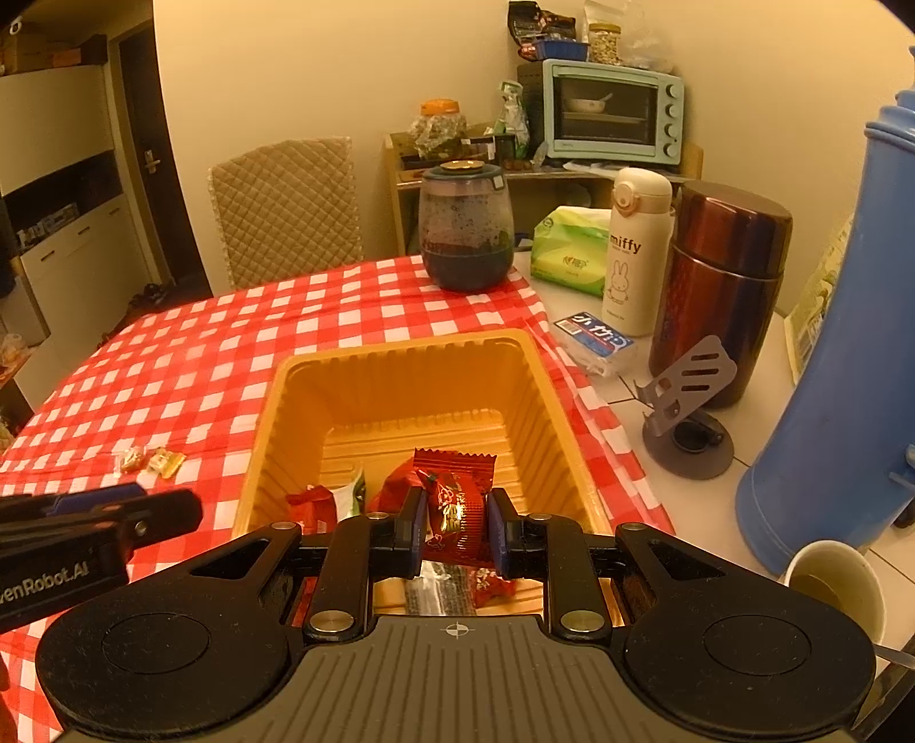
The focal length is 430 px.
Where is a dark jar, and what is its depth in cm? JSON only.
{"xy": [466, 228], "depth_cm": 49.4}
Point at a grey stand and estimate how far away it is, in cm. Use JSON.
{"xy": [686, 389], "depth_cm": 29.7}
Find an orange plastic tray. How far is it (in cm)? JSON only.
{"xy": [400, 348], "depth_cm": 34.8}
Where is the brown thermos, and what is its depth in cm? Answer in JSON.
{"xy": [727, 285], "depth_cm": 29.4}
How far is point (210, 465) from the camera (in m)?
0.343
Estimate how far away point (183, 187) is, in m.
1.125
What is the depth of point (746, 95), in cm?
67.6
